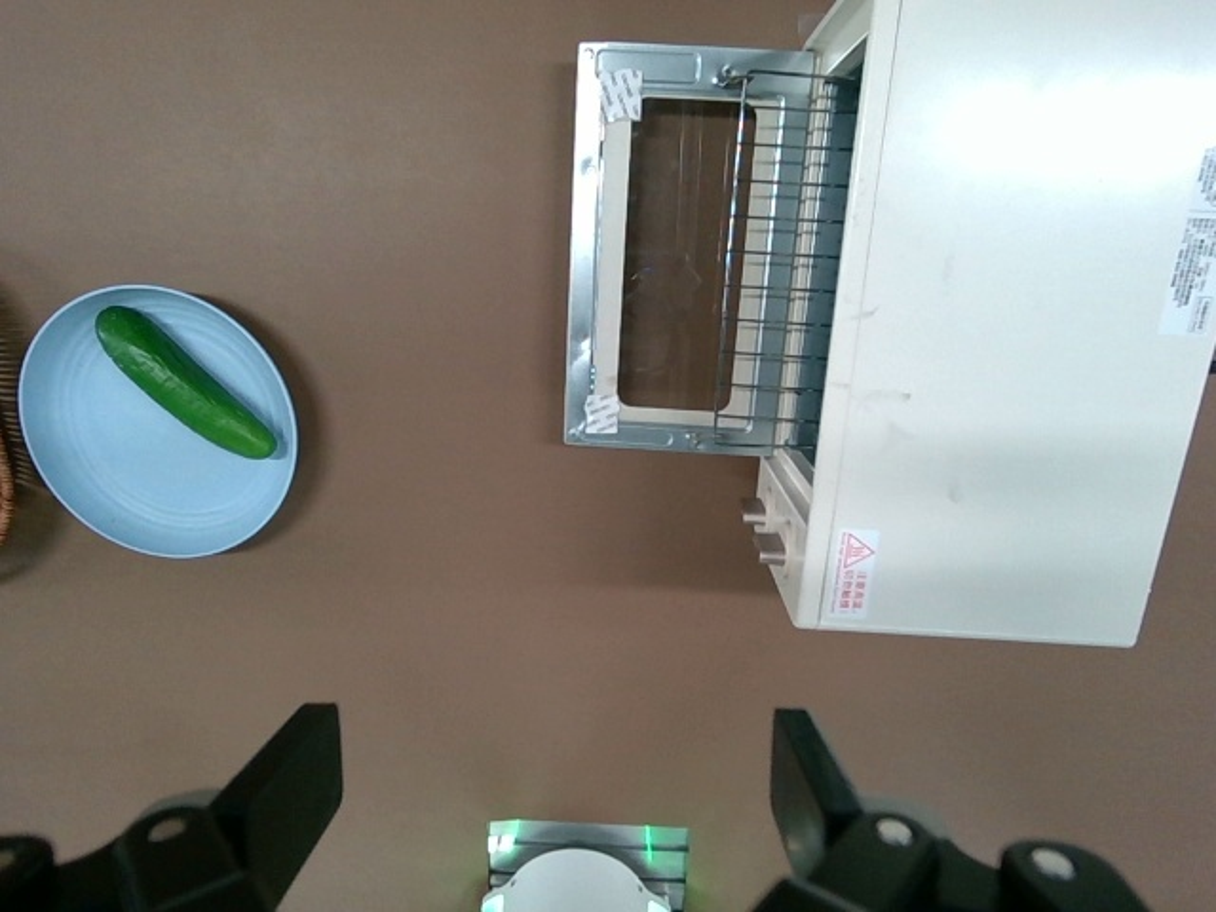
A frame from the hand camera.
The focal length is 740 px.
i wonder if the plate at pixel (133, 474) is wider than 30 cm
no
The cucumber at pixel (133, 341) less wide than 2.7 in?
yes
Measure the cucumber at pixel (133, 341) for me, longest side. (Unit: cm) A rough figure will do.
16 cm
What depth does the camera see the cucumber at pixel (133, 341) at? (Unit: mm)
553 mm
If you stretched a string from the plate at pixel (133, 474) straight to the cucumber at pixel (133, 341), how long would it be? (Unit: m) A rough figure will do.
0.13 m
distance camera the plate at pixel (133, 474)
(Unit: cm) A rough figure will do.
62 cm
